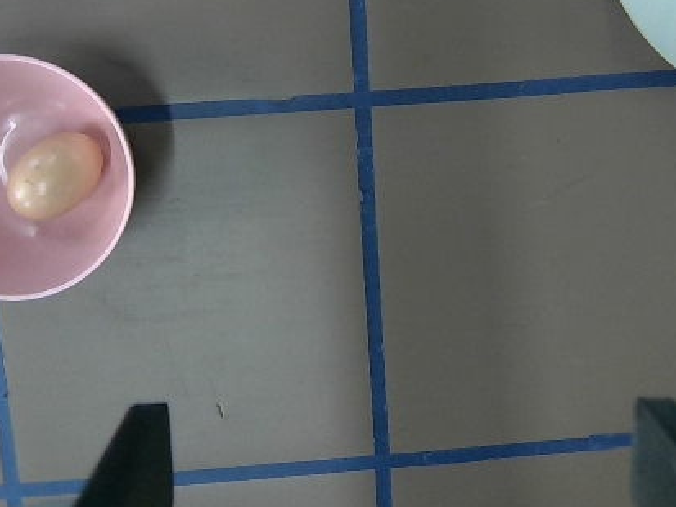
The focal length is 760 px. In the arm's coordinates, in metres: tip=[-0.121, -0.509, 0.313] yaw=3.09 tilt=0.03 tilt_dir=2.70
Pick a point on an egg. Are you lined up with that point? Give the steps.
Egg: pixel (56, 177)
Where the gripper would land: (343, 181)
Gap right in the picture ≈ -0.169 m
Gap up in the picture ≈ 0.007 m
Picture right, in the arm's axes = (cos(yaw), sin(yaw)) = (cos(3.09), sin(3.09)) = (-0.999, 0.052)
Picture up, in the arm's axes = (-sin(yaw), cos(yaw)) = (-0.052, -0.999)
Move = gap right × picture right + gap up × picture up = -0.169 × (-0.999, 0.052) + 0.007 × (-0.052, -0.999) = (0.168, -0.016) m
New position = tip + move = (-0.121, -0.509) + (0.168, -0.016) = (0.047, -0.525) m
Distance to move = √(0.168² + (-0.016)²) = 0.169 m
Lined up (within 0.02 m)? 0.169 ≥ 0.02, so no
